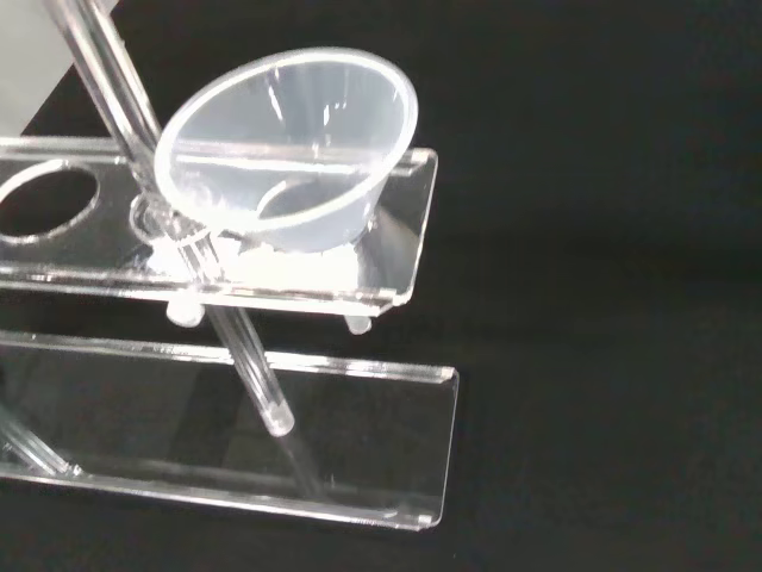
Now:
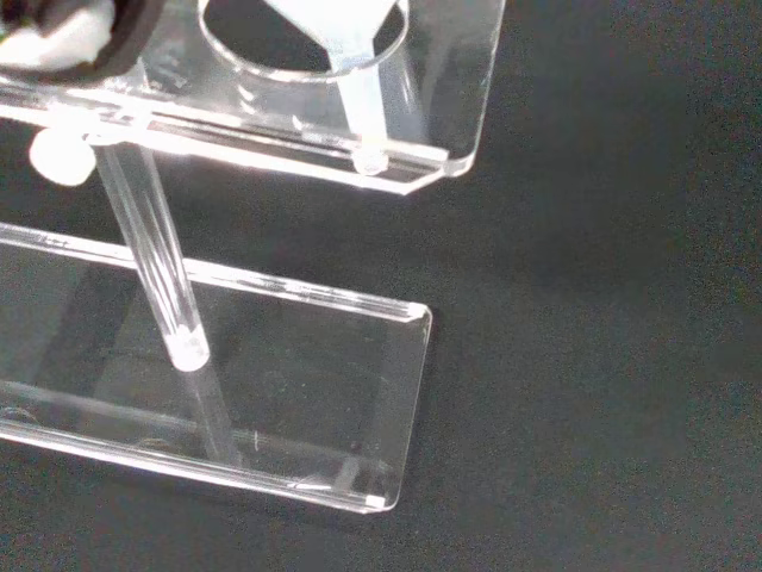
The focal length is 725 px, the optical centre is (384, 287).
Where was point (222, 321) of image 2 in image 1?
[302, 396]
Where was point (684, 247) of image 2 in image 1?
[661, 295]
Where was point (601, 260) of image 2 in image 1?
[593, 314]
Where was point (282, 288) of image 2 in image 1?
[344, 367]
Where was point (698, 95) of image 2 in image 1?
[670, 165]
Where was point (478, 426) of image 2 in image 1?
[500, 456]
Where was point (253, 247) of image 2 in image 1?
[320, 337]
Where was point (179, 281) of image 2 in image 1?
[265, 372]
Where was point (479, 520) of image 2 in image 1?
[505, 528]
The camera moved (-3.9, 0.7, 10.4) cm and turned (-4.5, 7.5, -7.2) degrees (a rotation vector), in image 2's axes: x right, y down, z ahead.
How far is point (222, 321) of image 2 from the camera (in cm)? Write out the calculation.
In image 1: (302, 396)
Lens distortion: small
Without the rotation = (302, 396) rotated by (4.5, -7.5, 7.2) degrees = (195, 323)
Shift in x = 195 - 222 = -27 px
Pixels from centre = 195 - 384 = -189 px
Depth = (focal length * move right - pixels from centre * move ahead) / shift = (725 * (-3.9) - (-189) * 10.4) / (-27) = (-2827.5 - (-1965.6)) / (-27) = -861.9 / (-27) = 31.9 cm
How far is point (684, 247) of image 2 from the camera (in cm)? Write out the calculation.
In image 1: (661, 295)
Lens distortion: small
Without the rotation = (661, 295) rotated by (4.5, -7.5, 7.2) degrees = (558, 266)
Shift in x = 558 - 684 = -126 px
Pixels from centre = 558 - 384 = 174 px
Depth = (focal length * move right - pixels from centre * move ahead) / shift = (725 * (-3.9) - 174 * 10.4) / (-126) = (-2827.5 - 1809.6) / (-126) = -4637.1 / (-126) = 36.8 cm
